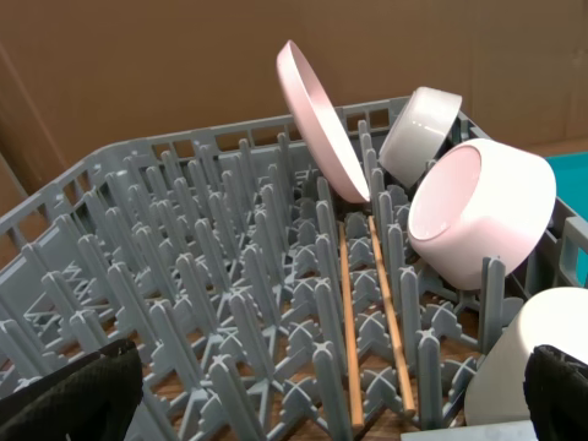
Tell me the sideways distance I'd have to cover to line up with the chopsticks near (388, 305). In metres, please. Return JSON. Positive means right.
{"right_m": 0.043}
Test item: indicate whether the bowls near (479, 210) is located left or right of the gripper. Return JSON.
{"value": "right"}
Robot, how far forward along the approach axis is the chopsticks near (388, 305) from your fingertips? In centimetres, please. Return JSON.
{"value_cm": 18.1}
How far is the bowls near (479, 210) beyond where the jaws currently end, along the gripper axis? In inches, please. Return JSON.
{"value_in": 6.5}
